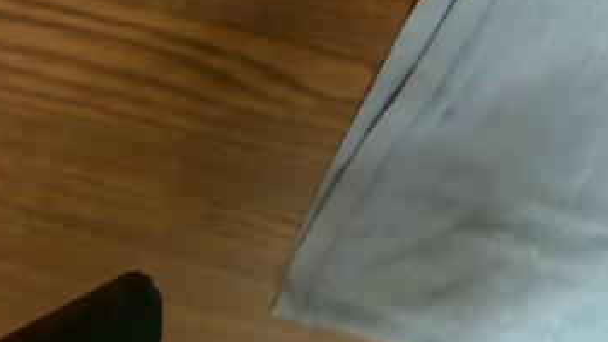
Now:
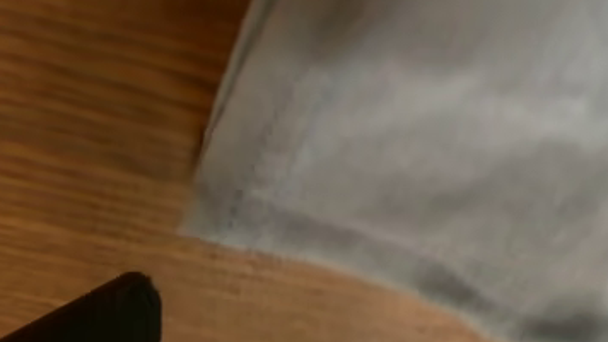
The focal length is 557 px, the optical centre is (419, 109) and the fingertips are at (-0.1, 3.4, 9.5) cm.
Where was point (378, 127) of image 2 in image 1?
[394, 250]
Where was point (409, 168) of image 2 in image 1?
[411, 274]
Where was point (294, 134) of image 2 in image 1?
[344, 254]
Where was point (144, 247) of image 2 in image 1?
[246, 324]
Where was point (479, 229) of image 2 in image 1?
[454, 313]
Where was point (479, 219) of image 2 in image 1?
[454, 306]
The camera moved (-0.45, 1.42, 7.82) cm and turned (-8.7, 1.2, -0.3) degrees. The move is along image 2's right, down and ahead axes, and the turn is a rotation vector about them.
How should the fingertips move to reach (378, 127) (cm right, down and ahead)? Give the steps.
Same point in image 1: (394, 250)
Lens distortion: small
Corrected for the turn = (394, 250) rotated by (8.7, -1.2, 0.3) degrees = (383, 163)
Disparity in y = 163 - 127 = 36 px
Pixels from centre = 163 - 109 = 54 px
Depth = (focal length × move down - pixels from centre × move ahead) / disparity = (557 × 1.42 - 54 × 7.82) / 36 = (790.94 - 422.28) / 36 = 368.66 / 36 = 10.2 cm
Right of the camera = (x - centre x) × depth / focal length = (378 - 419) × 10.2 / 557 = -0.8 cm
Down from the camera = (y - centre y) × depth / focal length = (127 - 109) × 10.2 / 557 = 0.3 cm
From the fingertips = (right, down, depth) - fingertips = (-0.8, 0.3, 10.2) - (-0.1, 3.4, 9.5) = (-0.7, -3.1, 0.7) cm
Is that point where the fingertips would close? no
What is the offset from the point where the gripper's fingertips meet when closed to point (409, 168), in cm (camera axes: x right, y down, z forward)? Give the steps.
Same point in image 1: (411, 274)
Lens distortion: small
Corrected for the turn = (411, 274) rotated by (8.7, -1.2, 0.3) degrees = (399, 185)
Disparity in y = 185 - 168 = 17 px
Pixels from centre = 185 - 109 = 76 px
Depth = (focal length × move down - pixels from centre × move ahead) / disparity = (557 × 1.42 - 76 × 7.82) / 17 = (790.94 - 594.32) / 17 = 196.62 / 17 = 11.6 cm
Right of the camera = (x - centre x) × depth / focal length = (409 - 419) × 11.6 / 557 = -0.2 cm
Down from the camera = (y - centre y) × depth / focal length = (168 - 109) × 11.6 / 557 = 1.2 cm
From the fingertips = (right, down, depth) - fingertips = (-0.2, 1.2, 11.6) - (-0.1, 3.4, 9.5) = (-0.1, -2.2, 2.1) cm
Is that point where the fingertips would close? no
